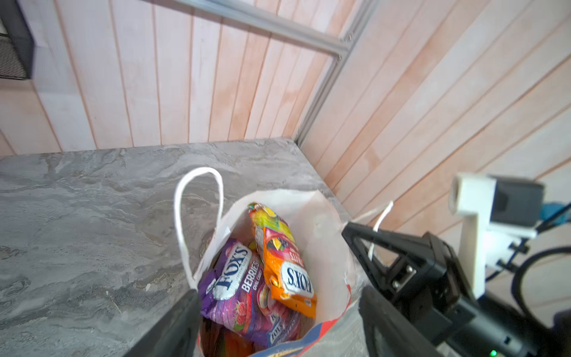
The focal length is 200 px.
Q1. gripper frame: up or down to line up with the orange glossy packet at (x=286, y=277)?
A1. down

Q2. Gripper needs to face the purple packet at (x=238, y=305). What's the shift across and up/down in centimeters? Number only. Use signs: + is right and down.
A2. -4.6, 13.6

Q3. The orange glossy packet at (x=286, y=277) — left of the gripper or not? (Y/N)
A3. N.

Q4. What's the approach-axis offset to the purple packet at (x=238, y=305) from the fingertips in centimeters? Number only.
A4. 8.9

